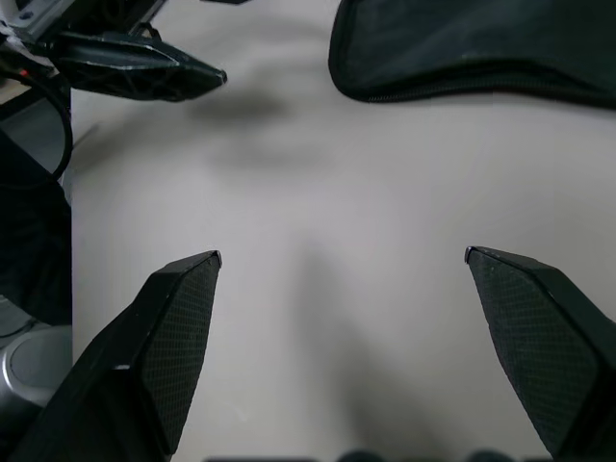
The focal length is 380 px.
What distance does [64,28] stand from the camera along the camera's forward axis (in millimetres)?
162

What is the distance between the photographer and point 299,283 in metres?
0.157

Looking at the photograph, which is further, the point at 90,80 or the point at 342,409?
the point at 90,80

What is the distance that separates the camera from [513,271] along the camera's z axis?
0.081m

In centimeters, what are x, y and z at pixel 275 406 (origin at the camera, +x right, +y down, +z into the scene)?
(-1.0, 6.1, 13.2)

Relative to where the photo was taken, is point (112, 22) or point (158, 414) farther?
point (112, 22)

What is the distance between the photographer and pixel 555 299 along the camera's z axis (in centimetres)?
6.8

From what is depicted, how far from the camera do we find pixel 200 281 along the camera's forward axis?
87mm

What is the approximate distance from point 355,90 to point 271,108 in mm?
52

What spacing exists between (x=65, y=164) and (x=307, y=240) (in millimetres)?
192

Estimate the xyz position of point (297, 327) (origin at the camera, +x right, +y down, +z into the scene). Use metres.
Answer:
(-0.002, 0.037, 0.146)

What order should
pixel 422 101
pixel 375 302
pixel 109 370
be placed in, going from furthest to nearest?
1. pixel 422 101
2. pixel 375 302
3. pixel 109 370

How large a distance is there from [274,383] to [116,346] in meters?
0.086

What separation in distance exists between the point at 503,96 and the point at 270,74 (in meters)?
0.140

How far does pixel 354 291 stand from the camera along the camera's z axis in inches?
5.87

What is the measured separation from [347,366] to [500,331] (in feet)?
0.198

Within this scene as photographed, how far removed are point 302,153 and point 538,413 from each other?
158 millimetres

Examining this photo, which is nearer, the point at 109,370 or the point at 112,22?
the point at 109,370

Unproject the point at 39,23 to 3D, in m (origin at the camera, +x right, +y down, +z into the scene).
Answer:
(-0.109, -0.086, 0.155)

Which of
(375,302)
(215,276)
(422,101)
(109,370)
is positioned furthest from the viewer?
(422,101)

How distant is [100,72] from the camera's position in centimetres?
16.4

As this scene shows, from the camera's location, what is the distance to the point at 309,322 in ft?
0.480

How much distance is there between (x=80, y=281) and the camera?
193mm
